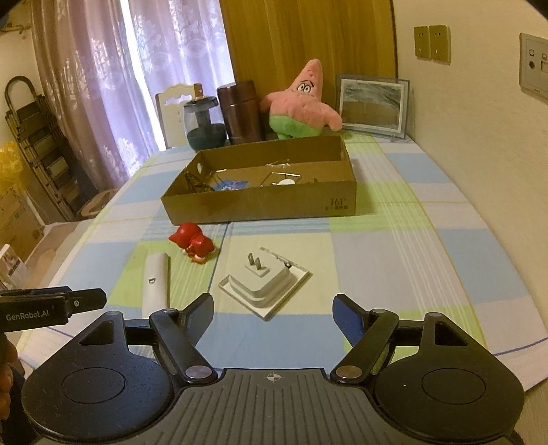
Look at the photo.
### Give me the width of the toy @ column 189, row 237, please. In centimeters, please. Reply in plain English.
To grasp the toy @ column 189, row 237, the gripper must open about 3.8 cm.

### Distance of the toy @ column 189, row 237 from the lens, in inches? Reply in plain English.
Relative to the camera, the toy @ column 189, row 237 sits at a depth of 15.0 in.

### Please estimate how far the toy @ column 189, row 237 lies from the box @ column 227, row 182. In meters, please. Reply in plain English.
The distance from the toy @ column 189, row 237 to the box @ column 227, row 182 is 0.157 m.

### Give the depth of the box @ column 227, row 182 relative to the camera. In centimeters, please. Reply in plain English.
Along the camera's viewing axis, the box @ column 227, row 182 is 49.0 cm out.

